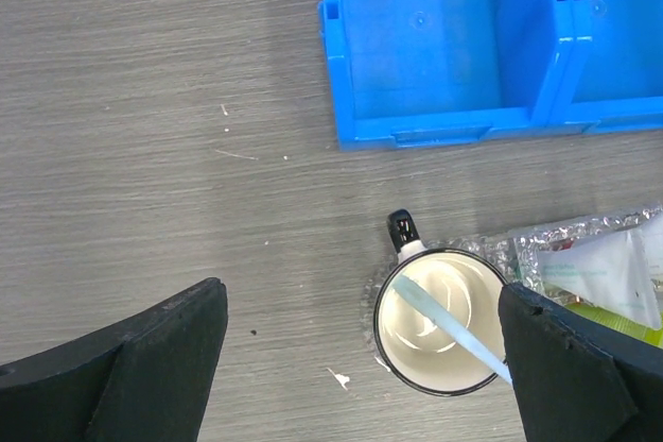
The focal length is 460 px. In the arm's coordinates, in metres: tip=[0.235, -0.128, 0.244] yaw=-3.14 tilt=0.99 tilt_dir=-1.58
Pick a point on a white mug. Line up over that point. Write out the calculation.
White mug: pixel (457, 277)
Where the gripper would land: (360, 290)
Offset right in the picture ≈ 0.059 m
Offset up in the picture ≈ 0.008 m
Picture right, in the arm's axes = (cos(yaw), sin(yaw)) = (cos(-3.14), sin(-3.14)) = (-1.000, -0.002)
Picture up, in the arm's axes = (-sin(yaw), cos(yaw)) = (0.002, -1.000)
Move = offset right × picture right + offset up × picture up = 0.059 × (-1.000, -0.002) + 0.008 × (0.002, -1.000) = (-0.059, -0.008) m
New position = tip + move = (0.235, -0.128) + (-0.059, -0.008) = (0.176, -0.136) m
Length of the move = √((-0.059)² + (-0.008)²) = 0.060 m
Lined up to begin with (within 0.02 m)? 0.060 ≥ 0.02, so no
